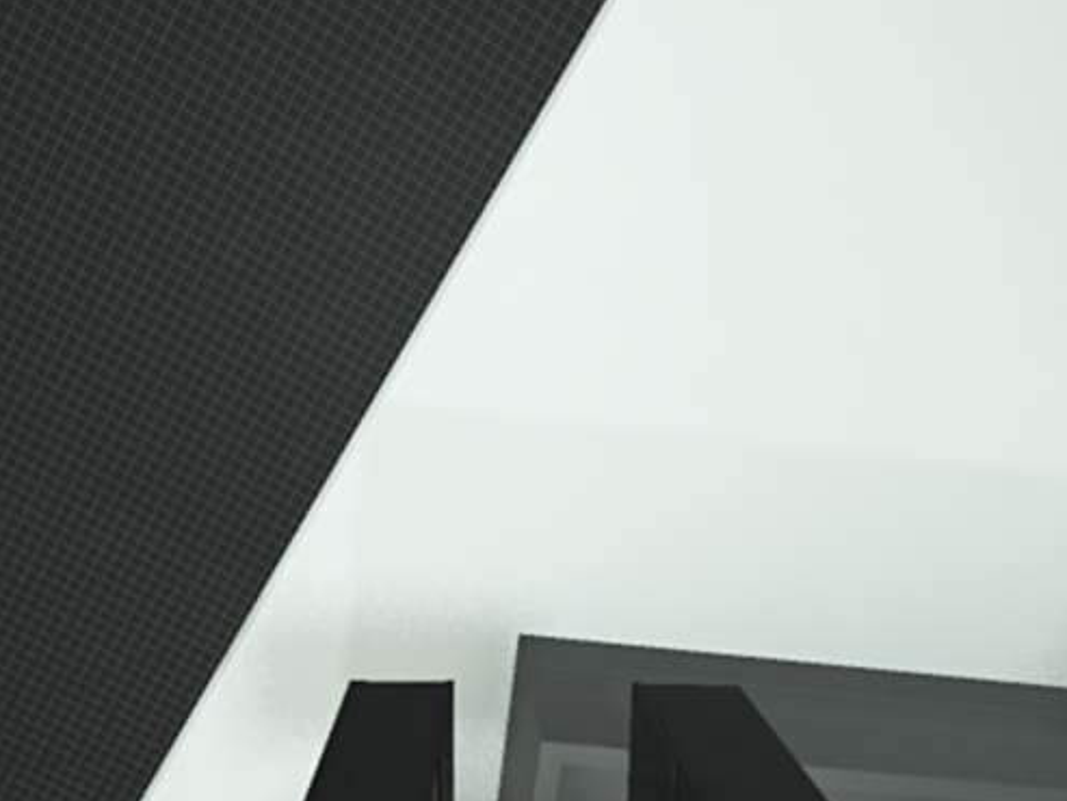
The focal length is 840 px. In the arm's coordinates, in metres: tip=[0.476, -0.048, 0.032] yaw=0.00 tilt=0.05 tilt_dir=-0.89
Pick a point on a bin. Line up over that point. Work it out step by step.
Bin: pixel (847, 732)
Where the gripper would land: (500, 550)
Gap right in the picture: about 0.078 m
Gap up in the picture: about -0.032 m
Picture right, in the arm's axes = (cos(yaw), sin(yaw)) = (cos(0.00), sin(0.00)) = (1.000, 0.000)
Picture up, in the arm's axes = (-sin(yaw), cos(yaw)) = (0.000, 1.000)
Move = gap right * picture right + gap up * picture up = 0.078 * (1.000, 0.000) + (-0.032) * (0.000, 1.000) = (0.078, -0.032) m
Target = tip + move = (0.476, -0.048) + (0.078, -0.032) = (0.554, -0.080) m
Length of the move = sqrt(0.078^2 + (-0.032)^2) = 0.084 m
Lined up before moving (within 0.02 m)? 0.084 >= 0.02, so no
